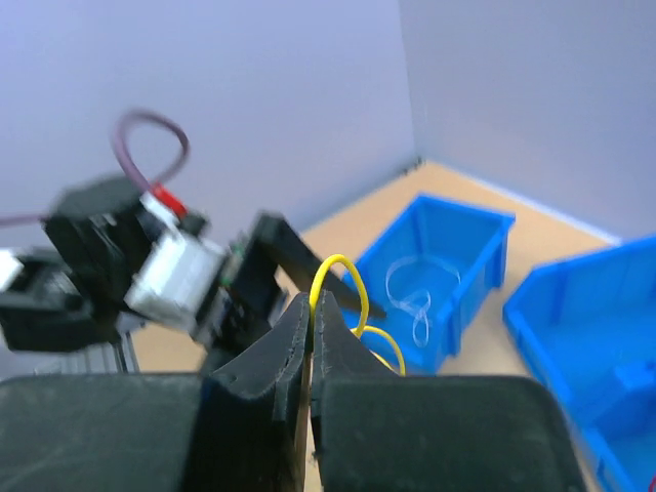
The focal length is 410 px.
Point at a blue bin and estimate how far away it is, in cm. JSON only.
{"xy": [432, 269], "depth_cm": 64.8}
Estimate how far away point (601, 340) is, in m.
0.493
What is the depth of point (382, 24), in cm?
74.2
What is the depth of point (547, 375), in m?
0.435
